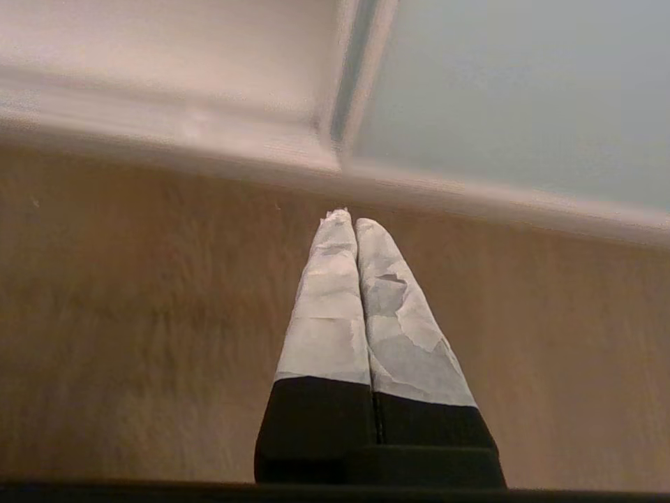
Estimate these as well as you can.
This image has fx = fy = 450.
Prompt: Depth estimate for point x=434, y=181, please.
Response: Estimated at 80.1 centimetres.

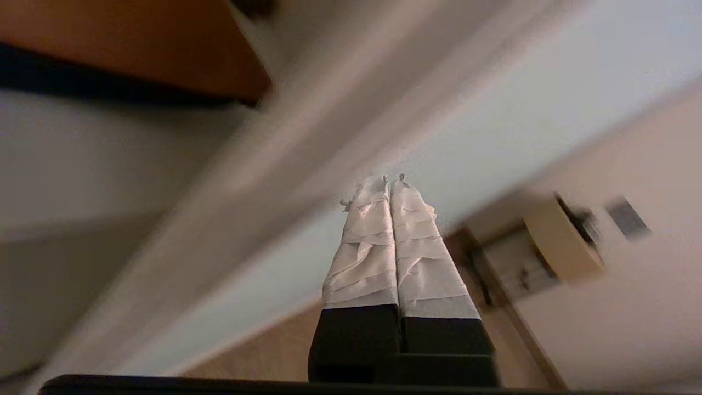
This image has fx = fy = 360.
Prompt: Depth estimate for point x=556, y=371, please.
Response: Estimated at 216.4 centimetres.

